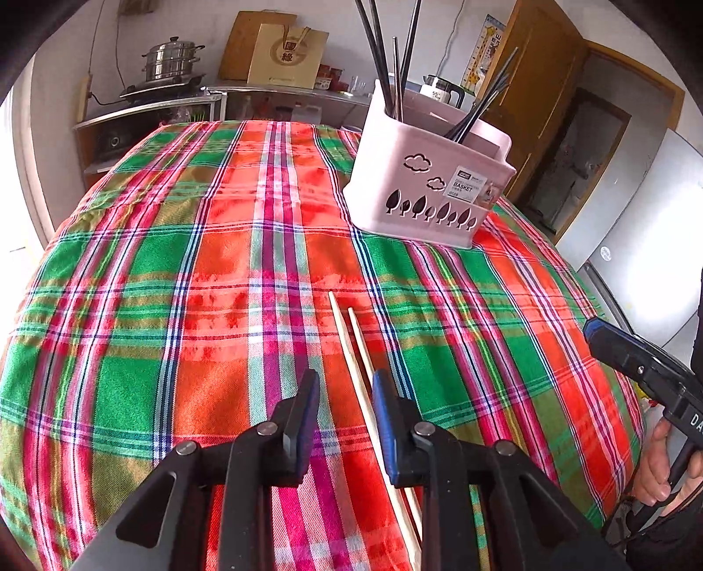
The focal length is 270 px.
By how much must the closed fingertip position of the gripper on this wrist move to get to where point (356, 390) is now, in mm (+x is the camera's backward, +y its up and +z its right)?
(-14, -11, 4)

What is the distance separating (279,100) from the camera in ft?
3.42

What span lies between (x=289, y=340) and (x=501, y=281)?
236 mm

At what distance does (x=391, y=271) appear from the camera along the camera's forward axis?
0.698 ft

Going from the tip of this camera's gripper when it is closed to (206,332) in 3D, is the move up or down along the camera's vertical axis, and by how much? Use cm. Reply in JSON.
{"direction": "up", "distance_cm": 2.0}

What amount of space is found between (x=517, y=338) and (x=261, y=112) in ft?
4.77

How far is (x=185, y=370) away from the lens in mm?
125

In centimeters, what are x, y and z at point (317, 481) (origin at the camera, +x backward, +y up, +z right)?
(-10.8, -8.2, -1.5)

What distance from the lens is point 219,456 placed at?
0.07 m

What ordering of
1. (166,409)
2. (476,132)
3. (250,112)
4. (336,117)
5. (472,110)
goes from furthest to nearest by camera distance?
1. (336,117)
2. (250,112)
3. (476,132)
4. (472,110)
5. (166,409)

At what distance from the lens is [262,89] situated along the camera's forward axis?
747mm

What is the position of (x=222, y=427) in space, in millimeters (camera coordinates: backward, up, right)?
(-112, -58, -62)

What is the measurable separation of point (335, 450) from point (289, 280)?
11.4cm

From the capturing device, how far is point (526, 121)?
104.6cm

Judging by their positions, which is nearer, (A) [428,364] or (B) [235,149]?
(A) [428,364]

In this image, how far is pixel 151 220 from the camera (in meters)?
0.18

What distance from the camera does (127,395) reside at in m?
0.10

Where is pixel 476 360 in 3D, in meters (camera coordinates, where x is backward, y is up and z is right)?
(-0.182, -0.040, 0.095)

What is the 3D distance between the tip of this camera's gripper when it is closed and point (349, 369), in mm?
21

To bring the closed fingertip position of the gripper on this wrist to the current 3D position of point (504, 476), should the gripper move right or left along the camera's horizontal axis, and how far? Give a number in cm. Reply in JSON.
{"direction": "right", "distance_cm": 4.2}

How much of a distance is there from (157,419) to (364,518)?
0.371ft

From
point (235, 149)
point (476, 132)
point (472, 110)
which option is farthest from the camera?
point (235, 149)

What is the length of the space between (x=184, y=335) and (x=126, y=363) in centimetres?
4.2

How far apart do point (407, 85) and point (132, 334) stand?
1.51 meters

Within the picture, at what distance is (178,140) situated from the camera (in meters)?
0.31

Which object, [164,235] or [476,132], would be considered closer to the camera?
[164,235]
